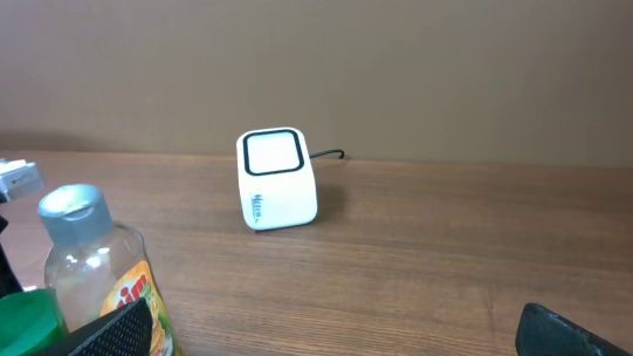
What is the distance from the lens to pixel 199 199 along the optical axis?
21.36 inches

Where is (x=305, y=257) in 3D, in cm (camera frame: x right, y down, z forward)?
(-1.1, 8.5, 41.0)

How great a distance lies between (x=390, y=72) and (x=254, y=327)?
1.317ft

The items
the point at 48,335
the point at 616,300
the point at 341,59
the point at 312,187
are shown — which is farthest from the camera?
the point at 341,59

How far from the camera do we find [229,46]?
59.6 centimetres

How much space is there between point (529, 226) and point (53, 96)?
31.99 inches

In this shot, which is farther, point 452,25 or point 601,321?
point 452,25

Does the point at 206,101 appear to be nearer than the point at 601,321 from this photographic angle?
No

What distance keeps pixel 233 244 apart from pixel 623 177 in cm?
54.7

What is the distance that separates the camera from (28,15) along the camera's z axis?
2.134ft

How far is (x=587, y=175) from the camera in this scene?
0.534 meters

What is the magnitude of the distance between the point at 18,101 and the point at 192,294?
24.85 inches

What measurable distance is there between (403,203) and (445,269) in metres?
0.137

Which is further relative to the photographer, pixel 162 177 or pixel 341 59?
pixel 162 177

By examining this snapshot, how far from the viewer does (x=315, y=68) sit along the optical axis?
22.89 inches

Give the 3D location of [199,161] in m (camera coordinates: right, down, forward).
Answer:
(-0.203, -0.029, 0.670)

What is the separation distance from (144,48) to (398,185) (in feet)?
1.522

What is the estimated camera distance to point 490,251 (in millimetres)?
395

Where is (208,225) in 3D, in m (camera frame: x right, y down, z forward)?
(-0.134, 0.059, 0.480)

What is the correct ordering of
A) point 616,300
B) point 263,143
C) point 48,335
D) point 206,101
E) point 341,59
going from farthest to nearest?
point 206,101 > point 341,59 > point 263,143 > point 616,300 > point 48,335

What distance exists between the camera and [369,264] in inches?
15.43

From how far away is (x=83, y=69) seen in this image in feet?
2.213

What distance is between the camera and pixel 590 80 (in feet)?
1.644
